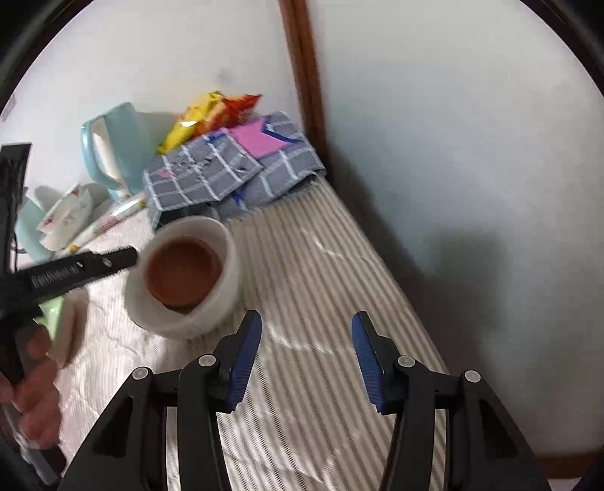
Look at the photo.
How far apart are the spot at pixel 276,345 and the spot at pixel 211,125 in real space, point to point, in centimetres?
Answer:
They're about 34.8 centimetres apart.
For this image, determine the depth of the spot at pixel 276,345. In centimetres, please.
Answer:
About 18.8 centimetres.
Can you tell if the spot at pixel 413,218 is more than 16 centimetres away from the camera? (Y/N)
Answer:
Y
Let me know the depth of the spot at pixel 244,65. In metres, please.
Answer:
About 0.391 metres from the camera.
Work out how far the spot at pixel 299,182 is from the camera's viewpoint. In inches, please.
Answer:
11.6 inches or so.
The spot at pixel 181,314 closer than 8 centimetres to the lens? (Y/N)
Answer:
N
